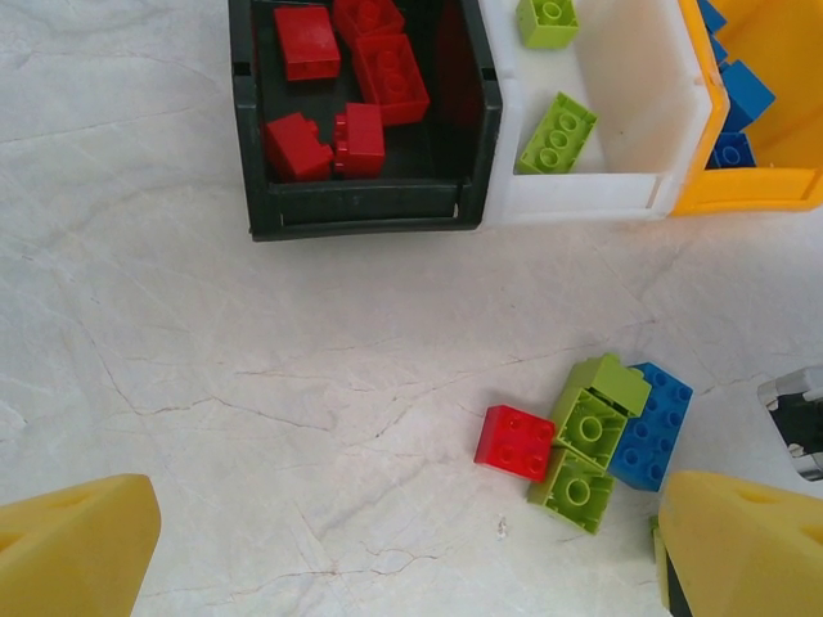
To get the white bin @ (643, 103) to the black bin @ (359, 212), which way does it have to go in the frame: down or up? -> down
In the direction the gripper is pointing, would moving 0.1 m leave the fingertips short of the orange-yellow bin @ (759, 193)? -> Yes
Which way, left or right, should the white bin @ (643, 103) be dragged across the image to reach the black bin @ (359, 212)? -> left
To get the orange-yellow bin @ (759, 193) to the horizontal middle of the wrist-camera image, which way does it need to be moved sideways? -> left
